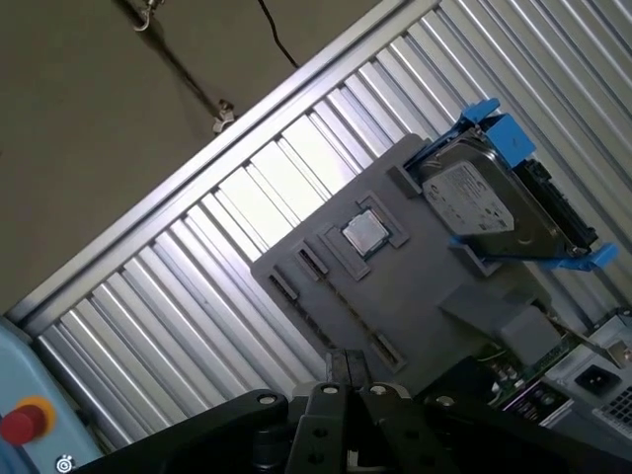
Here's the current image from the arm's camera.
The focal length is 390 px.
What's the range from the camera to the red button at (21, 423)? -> 31.7 cm
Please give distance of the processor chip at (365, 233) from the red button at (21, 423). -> 33.0 cm
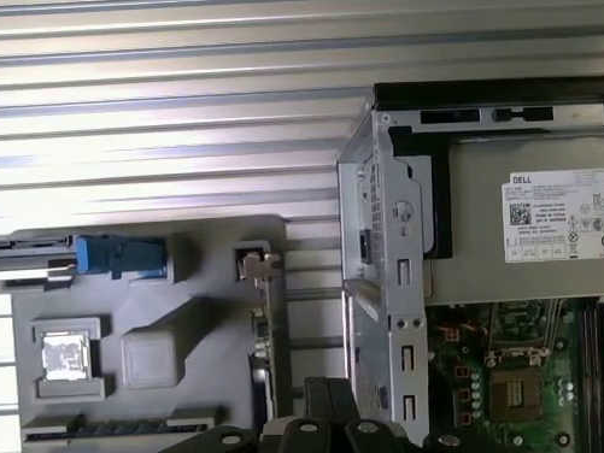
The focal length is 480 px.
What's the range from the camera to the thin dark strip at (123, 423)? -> 36.1 cm
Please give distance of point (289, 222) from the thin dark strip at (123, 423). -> 20.4 cm
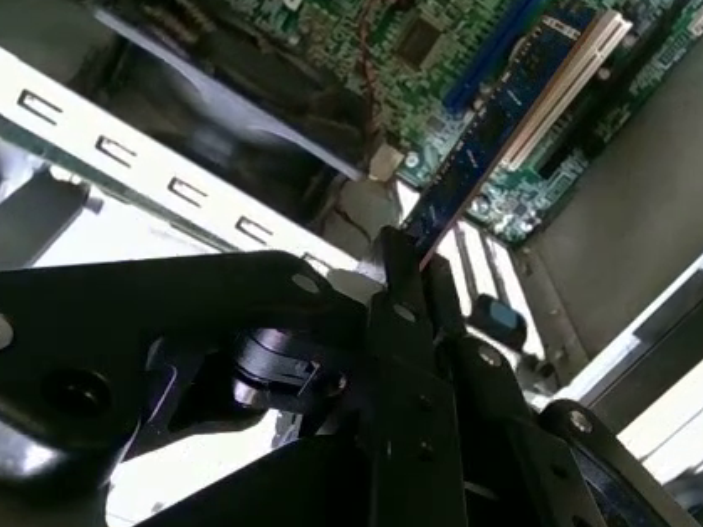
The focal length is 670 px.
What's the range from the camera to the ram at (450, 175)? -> 15.4 cm
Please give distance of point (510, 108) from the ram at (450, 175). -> 2.0 cm
